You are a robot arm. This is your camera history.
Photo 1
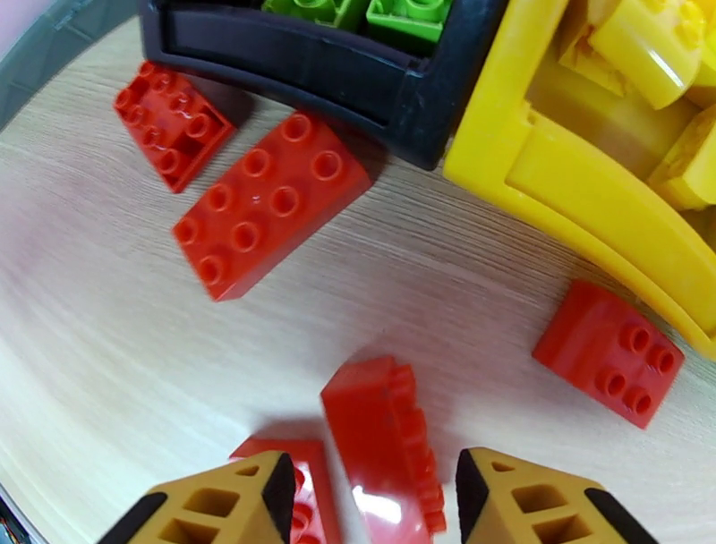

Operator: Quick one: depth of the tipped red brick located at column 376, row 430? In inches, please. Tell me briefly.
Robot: Approximately 3.9 in.
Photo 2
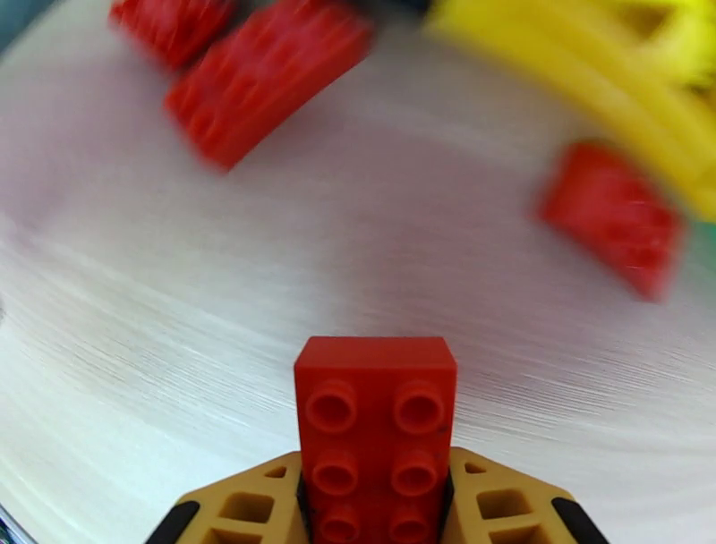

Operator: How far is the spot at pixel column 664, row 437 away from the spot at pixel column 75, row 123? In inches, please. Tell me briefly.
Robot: Roughly 12.6 in in a straight line.
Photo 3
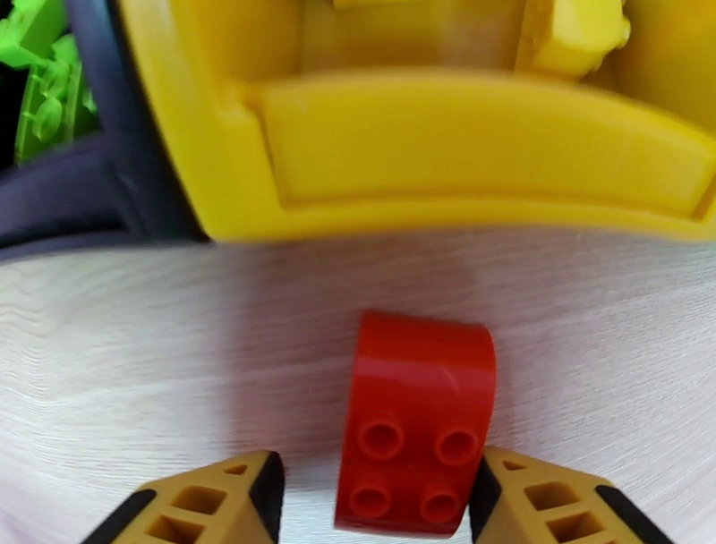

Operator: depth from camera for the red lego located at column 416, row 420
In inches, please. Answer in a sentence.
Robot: I'd estimate 2.9 in.
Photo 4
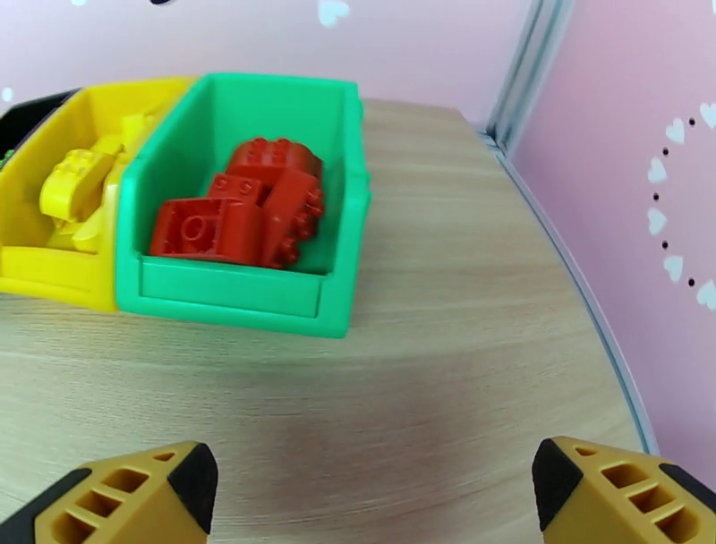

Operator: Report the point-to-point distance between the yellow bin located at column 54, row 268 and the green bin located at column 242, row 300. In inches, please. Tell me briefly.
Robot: 4.4 in or so.
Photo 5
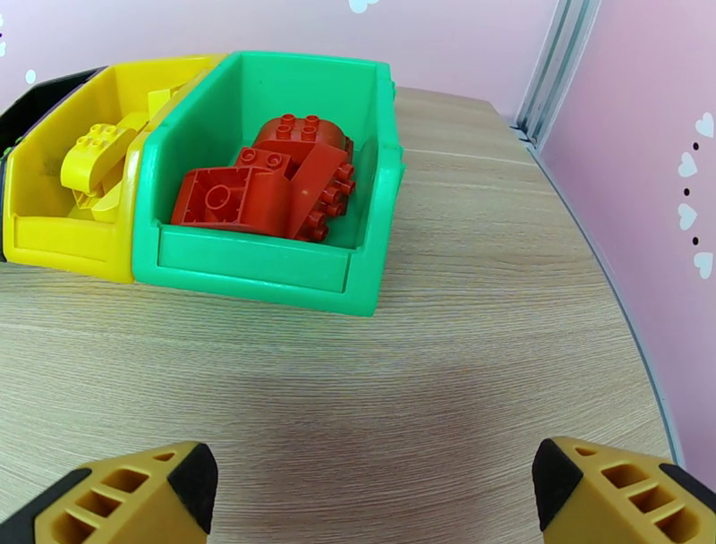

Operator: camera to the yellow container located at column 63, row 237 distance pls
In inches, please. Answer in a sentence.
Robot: I'd estimate 5.7 in.
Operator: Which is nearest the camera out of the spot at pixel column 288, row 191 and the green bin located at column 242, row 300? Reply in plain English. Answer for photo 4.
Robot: The green bin located at column 242, row 300, by the look of it.
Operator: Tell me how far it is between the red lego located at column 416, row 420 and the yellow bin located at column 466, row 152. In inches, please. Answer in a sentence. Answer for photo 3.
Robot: It comes to 2.1 in.
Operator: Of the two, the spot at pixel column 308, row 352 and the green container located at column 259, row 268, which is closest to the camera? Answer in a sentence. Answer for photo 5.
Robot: I'd say the green container located at column 259, row 268.
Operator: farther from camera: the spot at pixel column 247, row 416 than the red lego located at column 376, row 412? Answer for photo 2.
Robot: yep
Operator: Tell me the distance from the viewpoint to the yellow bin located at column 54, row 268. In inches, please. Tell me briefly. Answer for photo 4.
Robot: 5.6 in from the camera.
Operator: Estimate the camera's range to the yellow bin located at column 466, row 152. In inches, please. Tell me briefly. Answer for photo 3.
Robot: About 1.9 in.
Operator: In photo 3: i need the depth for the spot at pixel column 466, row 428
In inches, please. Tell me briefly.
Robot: Roughly 2.9 in from the viewpoint.
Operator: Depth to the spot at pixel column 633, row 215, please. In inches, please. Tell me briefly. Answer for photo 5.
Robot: About 11.8 in.
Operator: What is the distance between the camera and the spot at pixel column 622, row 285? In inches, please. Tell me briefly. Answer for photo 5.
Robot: Somewhere near 12.5 in.
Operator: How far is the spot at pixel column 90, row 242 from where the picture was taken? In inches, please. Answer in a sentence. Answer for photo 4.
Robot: The camera is 6.7 in from the spot at pixel column 90, row 242.
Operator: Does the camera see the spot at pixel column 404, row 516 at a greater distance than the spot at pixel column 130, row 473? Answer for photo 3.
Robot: nope
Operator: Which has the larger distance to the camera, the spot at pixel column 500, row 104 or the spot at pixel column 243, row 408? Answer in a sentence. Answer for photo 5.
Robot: My answer is the spot at pixel column 500, row 104.
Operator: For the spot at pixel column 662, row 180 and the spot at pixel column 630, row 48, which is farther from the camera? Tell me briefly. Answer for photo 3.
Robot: Probably the spot at pixel column 630, row 48.
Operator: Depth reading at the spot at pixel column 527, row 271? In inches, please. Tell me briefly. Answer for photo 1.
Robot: Around 4.7 in.
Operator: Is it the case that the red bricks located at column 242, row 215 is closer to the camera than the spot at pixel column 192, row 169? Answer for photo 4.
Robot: yep
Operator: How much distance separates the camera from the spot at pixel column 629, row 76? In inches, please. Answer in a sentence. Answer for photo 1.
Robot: Its depth is about 3.0 in.
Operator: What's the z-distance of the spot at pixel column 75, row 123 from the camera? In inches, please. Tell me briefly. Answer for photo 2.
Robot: 4.7 in, roughly.
